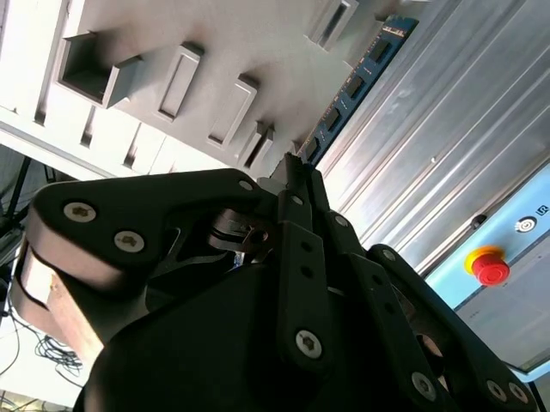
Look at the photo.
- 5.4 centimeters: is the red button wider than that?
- nope
